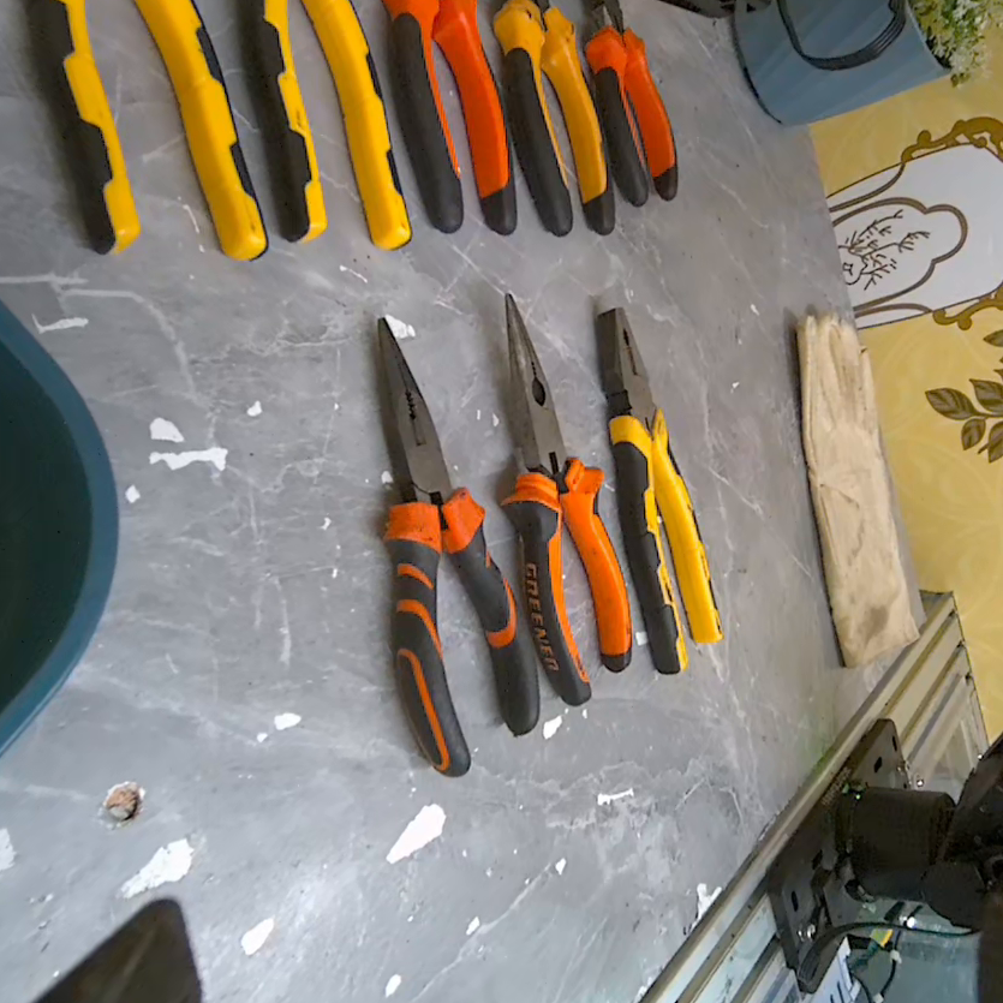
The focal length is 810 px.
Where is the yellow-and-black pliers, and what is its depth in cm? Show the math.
Location: (655, 495)
Opposite edges: (604, 312), (677, 603)
Size in the image = sqrt((677 - 604)^2 + (603 - 312)^2) = 300 px
Actual size ≈ 14.9 cm
Distance from the camera = focal length * actual size / size in the image = 810 * 14.9 / 300 = 40.2 cm
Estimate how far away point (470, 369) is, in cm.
35.0
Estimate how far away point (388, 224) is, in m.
0.313
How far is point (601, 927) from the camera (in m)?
0.358
